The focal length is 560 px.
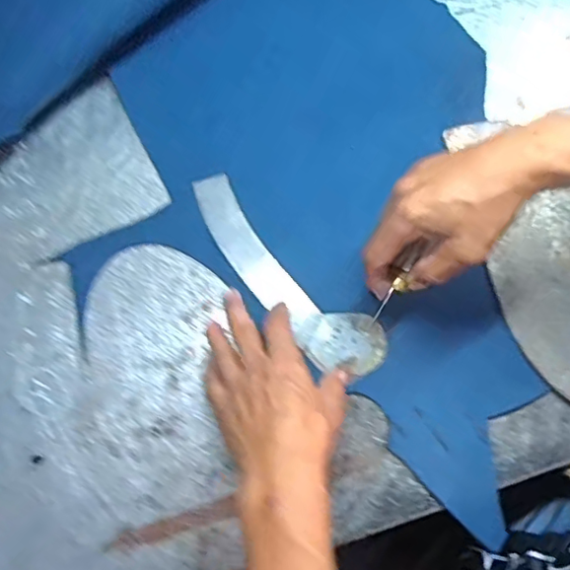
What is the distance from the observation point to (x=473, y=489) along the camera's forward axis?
0.427 m

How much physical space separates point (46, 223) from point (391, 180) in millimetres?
321

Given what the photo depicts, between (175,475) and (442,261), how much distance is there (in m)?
0.267

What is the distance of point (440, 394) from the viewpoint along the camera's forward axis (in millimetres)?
455

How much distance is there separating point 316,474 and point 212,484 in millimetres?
139

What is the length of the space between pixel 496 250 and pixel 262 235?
205 mm

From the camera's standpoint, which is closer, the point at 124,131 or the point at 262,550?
the point at 262,550

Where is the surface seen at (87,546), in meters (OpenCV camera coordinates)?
(-0.153, 0.203, 0.434)

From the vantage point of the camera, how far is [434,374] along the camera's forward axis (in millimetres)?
459

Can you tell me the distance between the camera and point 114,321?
48.3 centimetres

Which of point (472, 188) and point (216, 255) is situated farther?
point (216, 255)

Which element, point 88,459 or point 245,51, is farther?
point 245,51

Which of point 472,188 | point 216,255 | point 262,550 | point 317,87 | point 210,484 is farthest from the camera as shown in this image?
point 317,87

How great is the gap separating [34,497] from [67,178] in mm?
277

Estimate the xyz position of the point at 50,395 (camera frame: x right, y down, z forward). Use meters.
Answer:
(-0.195, 0.092, 0.465)

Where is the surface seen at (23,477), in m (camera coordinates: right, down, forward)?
(-0.210, 0.155, 0.448)

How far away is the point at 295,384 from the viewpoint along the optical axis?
383 mm

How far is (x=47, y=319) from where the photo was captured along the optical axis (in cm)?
48.2

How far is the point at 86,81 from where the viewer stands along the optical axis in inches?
21.05

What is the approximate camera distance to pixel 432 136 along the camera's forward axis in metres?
0.525

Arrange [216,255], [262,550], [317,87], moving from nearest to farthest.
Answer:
[262,550]
[216,255]
[317,87]

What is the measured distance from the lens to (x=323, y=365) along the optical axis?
1.529 ft

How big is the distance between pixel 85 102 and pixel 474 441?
460 millimetres
